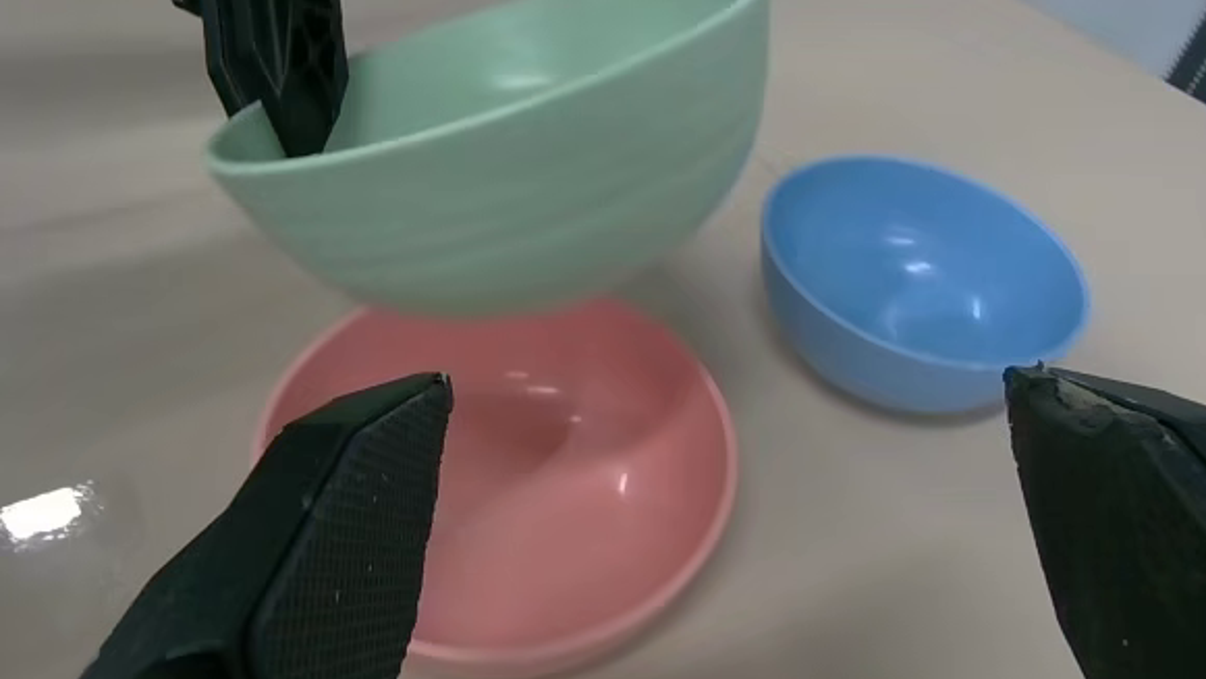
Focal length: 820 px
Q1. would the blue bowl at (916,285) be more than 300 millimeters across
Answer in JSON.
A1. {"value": false}

